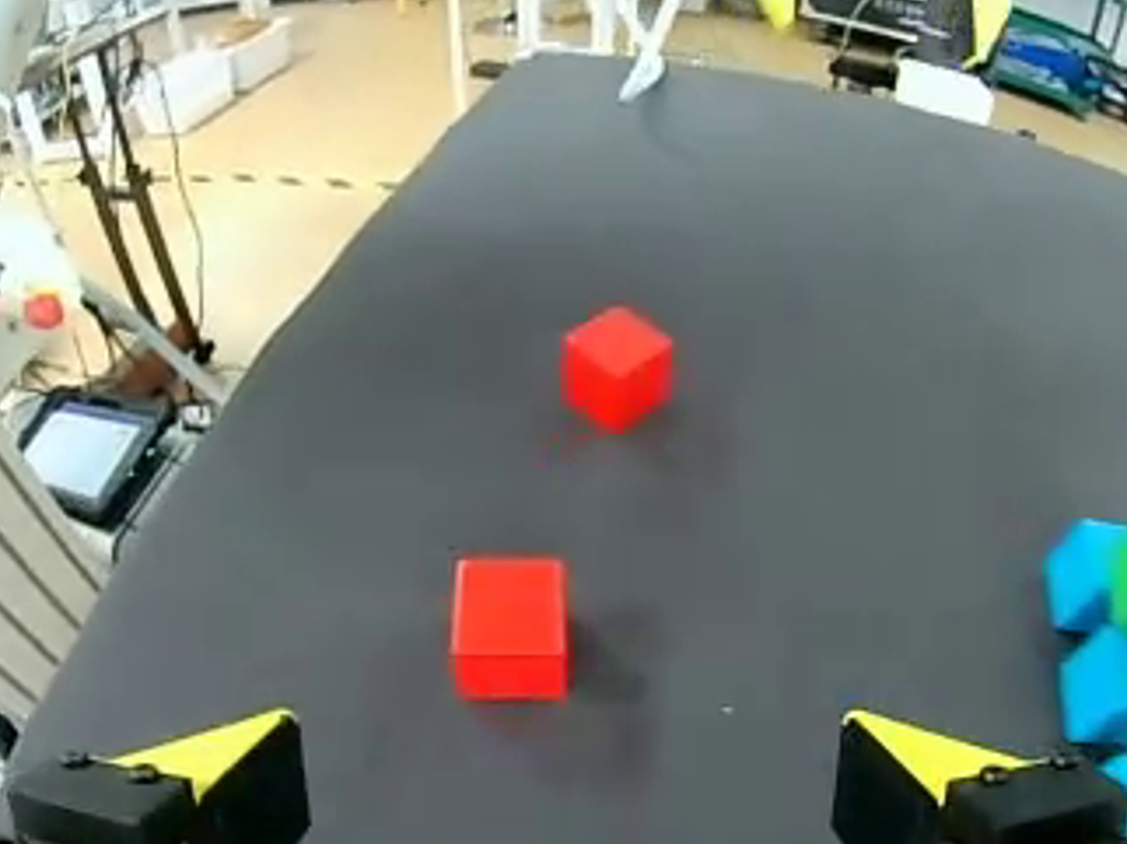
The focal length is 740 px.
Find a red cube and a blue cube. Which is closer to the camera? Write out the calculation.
Red cube: at (617, 369), depth ≈ 25.9 cm
Blue cube: at (1076, 569), depth ≈ 22.0 cm
Comparison: 22.0 < 25.9
Answer: blue cube
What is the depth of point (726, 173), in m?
0.423
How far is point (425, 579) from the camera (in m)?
0.232
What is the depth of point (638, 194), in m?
0.400
